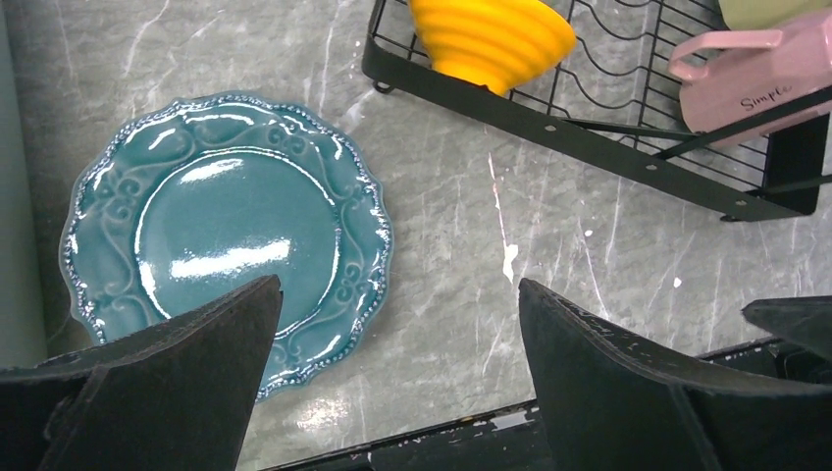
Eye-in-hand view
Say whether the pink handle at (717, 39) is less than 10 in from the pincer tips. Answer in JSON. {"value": false}
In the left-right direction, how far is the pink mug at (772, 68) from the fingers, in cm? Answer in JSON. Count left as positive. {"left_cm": -27.6}
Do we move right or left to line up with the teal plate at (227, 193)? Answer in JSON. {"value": "left"}
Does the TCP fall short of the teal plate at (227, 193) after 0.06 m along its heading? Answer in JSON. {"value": true}
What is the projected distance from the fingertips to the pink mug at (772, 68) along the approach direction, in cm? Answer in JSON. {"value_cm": 22.4}
